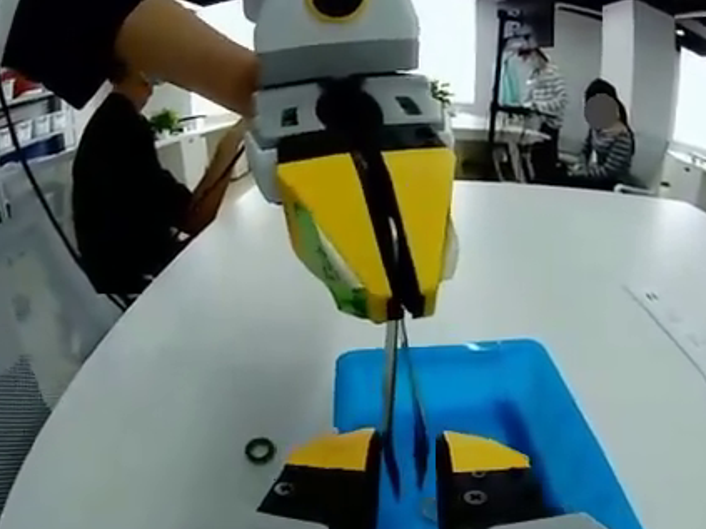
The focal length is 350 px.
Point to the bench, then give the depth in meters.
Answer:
(126, 416), 0.211 meters

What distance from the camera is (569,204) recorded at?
59.5 centimetres

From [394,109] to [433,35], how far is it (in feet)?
14.80

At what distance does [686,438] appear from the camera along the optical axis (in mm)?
139

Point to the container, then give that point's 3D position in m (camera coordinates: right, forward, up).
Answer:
(543, 416), at (0.106, 0.166, -0.088)

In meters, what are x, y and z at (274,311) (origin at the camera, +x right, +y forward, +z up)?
(-0.076, 0.331, -0.044)

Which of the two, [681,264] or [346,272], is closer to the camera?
[346,272]

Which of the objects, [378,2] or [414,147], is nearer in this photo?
[414,147]

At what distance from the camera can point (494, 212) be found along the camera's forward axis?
54.7 cm

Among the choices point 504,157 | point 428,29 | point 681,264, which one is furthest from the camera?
point 428,29

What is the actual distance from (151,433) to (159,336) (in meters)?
0.12

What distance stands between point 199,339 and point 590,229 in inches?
22.37

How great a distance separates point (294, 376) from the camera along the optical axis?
253 mm

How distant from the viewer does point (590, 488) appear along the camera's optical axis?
0.11 meters

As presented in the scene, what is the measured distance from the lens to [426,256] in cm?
7.2

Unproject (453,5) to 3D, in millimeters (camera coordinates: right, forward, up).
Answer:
(1082, 3384, 3241)

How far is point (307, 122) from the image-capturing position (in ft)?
0.39

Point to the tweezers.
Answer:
[391, 381]

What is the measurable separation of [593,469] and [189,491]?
0.722 feet

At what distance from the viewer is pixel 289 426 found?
0.691 feet
